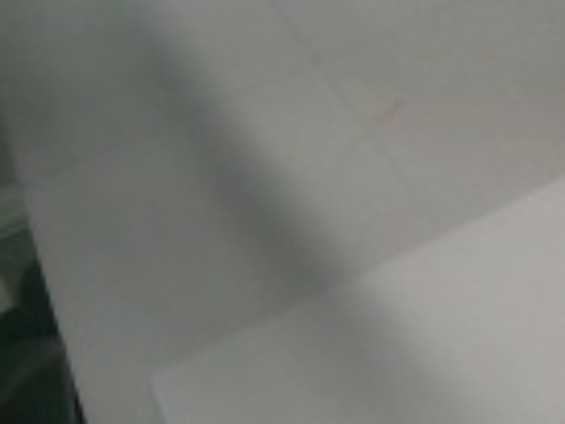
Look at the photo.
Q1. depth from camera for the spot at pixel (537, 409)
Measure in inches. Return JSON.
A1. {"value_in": 8.1}

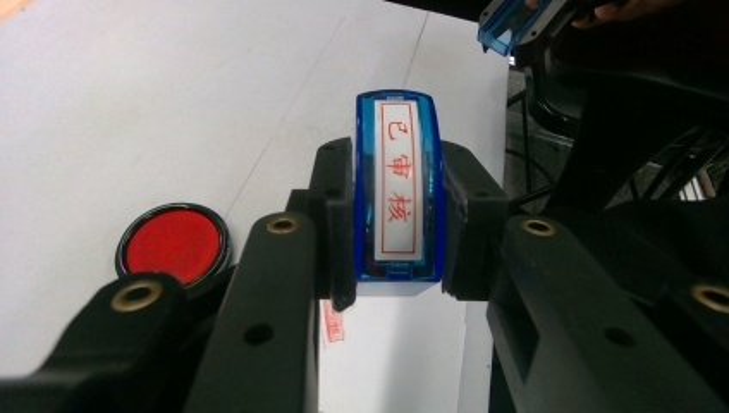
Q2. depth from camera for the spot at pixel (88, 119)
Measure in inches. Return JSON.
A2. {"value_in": 12.0}

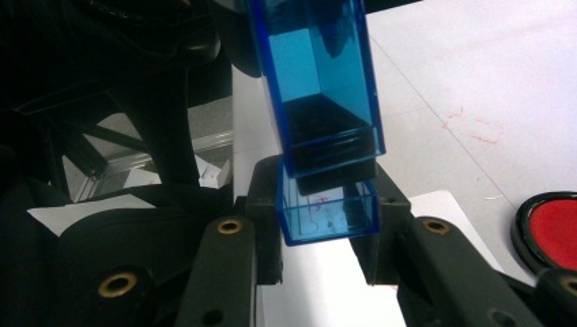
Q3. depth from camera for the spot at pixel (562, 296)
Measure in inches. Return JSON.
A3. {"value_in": 2.1}

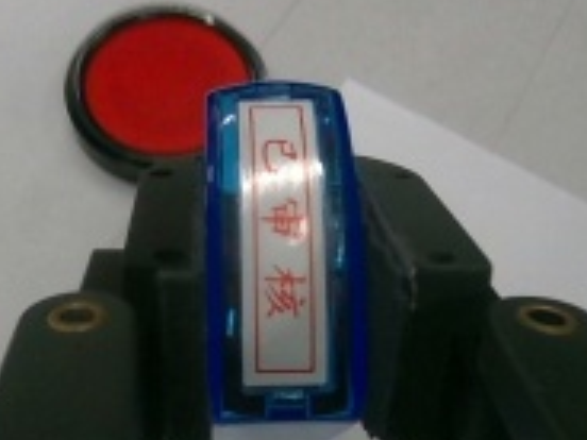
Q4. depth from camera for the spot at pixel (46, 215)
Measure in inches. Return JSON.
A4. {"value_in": 8.7}

